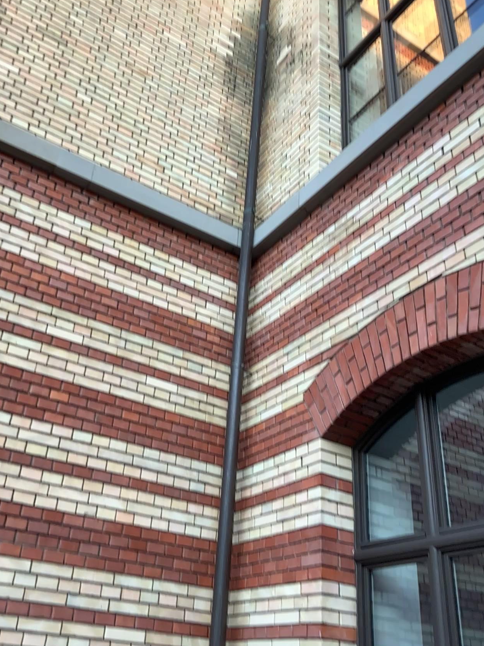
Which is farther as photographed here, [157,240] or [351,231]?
[157,240]

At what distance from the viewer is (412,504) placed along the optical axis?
152 inches

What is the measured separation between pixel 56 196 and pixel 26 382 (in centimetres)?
142

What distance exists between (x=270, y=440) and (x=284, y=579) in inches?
36.0

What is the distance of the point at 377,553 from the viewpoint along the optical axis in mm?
3283

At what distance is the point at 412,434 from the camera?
4022 mm

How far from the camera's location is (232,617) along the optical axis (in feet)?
12.5

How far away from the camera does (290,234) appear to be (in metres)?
4.90

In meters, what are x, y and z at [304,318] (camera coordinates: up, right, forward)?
(0.03, 0.44, 4.30)

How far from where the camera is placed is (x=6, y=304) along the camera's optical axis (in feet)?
12.9

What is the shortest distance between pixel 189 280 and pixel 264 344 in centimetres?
78

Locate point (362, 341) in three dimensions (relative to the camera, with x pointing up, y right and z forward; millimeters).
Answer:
(-110, 721, 3692)

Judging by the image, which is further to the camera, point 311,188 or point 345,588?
point 311,188

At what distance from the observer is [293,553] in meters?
3.60

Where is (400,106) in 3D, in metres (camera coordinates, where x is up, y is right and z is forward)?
(1.41, 1.04, 3.99)

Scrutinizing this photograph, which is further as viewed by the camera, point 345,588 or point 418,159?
point 418,159

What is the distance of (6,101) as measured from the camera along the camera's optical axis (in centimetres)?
456

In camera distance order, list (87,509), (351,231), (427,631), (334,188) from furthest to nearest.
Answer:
(334,188) → (351,231) → (87,509) → (427,631)

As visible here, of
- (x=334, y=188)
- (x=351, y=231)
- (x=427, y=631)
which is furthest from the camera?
(x=334, y=188)

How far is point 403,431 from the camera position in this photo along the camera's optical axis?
403 cm

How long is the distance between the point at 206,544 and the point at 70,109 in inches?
135

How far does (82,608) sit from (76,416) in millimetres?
1087

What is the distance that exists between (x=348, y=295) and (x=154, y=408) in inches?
60.1
